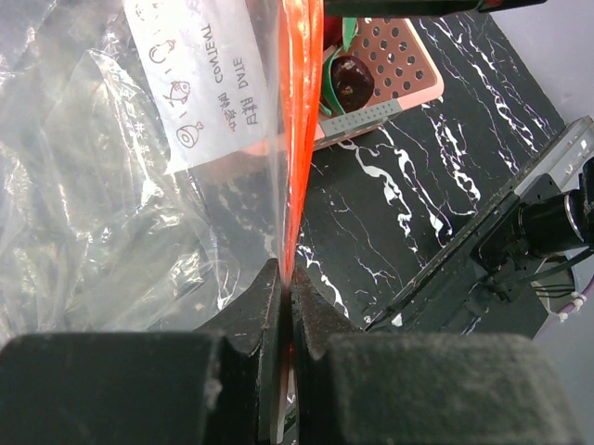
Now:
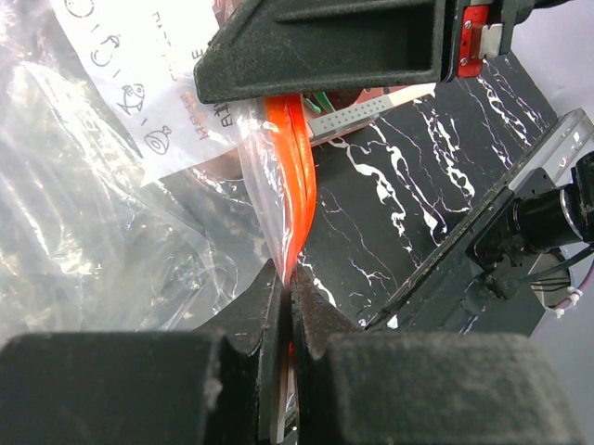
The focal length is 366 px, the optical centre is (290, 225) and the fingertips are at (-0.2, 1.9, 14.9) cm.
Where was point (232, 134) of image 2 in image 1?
[254, 132]
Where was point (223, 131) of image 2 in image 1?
[247, 128]
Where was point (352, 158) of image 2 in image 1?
[360, 160]
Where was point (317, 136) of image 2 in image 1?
[328, 137]
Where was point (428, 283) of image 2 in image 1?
[432, 283]
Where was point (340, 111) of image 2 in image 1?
[350, 114]
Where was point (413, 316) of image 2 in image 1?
[417, 315]
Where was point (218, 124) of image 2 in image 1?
[243, 122]
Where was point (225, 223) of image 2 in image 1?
[237, 219]
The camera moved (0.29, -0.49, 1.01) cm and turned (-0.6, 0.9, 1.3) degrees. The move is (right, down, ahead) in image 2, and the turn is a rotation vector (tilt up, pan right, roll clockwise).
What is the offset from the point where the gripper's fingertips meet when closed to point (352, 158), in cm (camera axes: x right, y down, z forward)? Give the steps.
In image 1: (360, 160)
Lens distortion: small
Without the rotation = (360, 160) rotated by (0.6, -0.9, -1.3) degrees = (353, 155)
Parallax in y = 155 - 158 = -3 px, too small to triangulate
Estimated depth ≈ 34.7 cm
Right of the camera = (x - centre x) · depth / focal length = (352 - 290) · 34.7 / 366 = 5.9 cm
Down from the camera = (y - centre y) · depth / focal length = (158 - 225) · 34.7 / 366 = -6.4 cm
Offset = (right, down, depth) - fingertips = (5.9, -6.4, 34.7) - (-0.2, 1.9, 14.9) = (6.1, -8.3, 19.8) cm
Would closing now pinch that exact spot? no
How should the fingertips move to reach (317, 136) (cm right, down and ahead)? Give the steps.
In image 1: (328, 137)
Lens distortion: small
Without the rotation = (328, 137) rotated by (0.6, -0.9, -1.3) degrees = (320, 132)
Parallax in y = 132 - 136 = -4 px, too small to triangulate
Estimated depth ≈ 23.4 cm
Right of the camera = (x - centre x) · depth / focal length = (317 - 290) · 23.4 / 366 = 1.7 cm
Down from the camera = (y - centre y) · depth / focal length = (136 - 225) · 23.4 / 366 = -5.7 cm
Offset = (right, down, depth) - fingertips = (1.7, -5.7, 23.4) - (-0.2, 1.9, 14.9) = (1.9, -7.6, 8.5) cm
Would closing now pinch that exact spot? no
